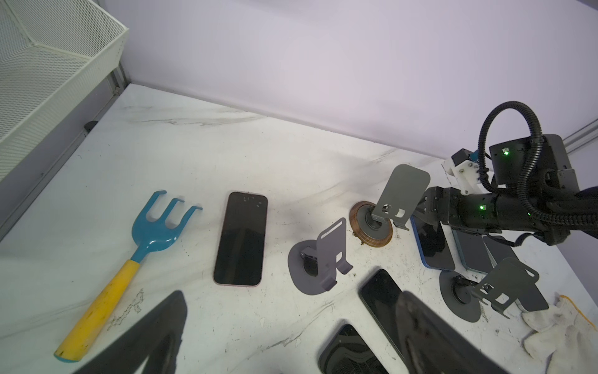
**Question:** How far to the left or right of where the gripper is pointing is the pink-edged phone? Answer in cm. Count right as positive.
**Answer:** -8.5

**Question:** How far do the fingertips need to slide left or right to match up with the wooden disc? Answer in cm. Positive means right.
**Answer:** 15.2

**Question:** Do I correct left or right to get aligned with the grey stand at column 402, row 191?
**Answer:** right

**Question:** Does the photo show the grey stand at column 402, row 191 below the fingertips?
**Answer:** no

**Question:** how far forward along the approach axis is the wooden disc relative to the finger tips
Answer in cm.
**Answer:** 24.8

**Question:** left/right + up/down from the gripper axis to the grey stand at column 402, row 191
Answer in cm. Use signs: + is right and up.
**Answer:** [18.3, -8.3]

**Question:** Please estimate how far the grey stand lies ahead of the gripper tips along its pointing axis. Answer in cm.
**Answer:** 25.0

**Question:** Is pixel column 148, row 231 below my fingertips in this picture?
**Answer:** no

